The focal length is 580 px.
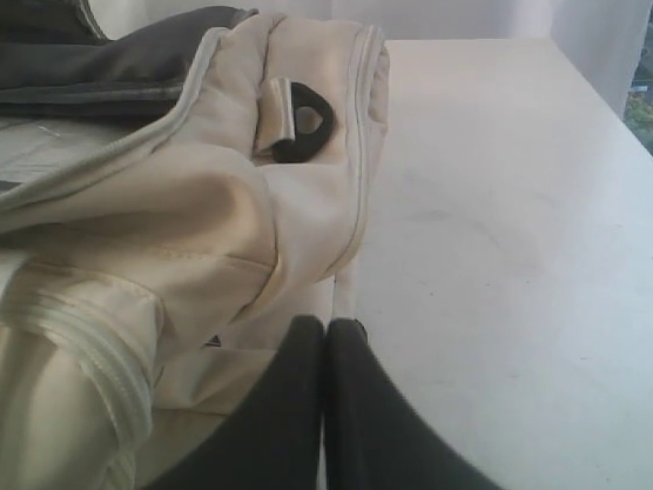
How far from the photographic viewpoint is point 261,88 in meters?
0.278

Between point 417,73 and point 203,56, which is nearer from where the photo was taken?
point 203,56

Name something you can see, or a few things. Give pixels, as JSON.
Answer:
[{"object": "black D-ring", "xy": [301, 129]}]

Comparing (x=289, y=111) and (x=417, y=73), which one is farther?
(x=417, y=73)

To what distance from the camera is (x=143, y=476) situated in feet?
0.884

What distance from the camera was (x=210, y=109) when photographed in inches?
9.62

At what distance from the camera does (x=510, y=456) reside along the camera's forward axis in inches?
10.72

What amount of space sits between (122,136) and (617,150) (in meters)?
0.387

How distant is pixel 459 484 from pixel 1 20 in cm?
49.0

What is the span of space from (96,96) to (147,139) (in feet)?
0.613

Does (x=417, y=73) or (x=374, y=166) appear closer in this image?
(x=374, y=166)

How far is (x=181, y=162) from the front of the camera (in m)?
0.192

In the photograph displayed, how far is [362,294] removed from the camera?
1.161ft

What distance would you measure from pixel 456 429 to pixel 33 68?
0.325 meters

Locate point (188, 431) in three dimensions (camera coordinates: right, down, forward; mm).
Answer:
(-66, 89, 285)

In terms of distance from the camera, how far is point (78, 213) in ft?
0.611

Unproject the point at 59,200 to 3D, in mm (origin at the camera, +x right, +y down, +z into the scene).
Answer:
(-85, -14, 184)

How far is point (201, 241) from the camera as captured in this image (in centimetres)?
19.1
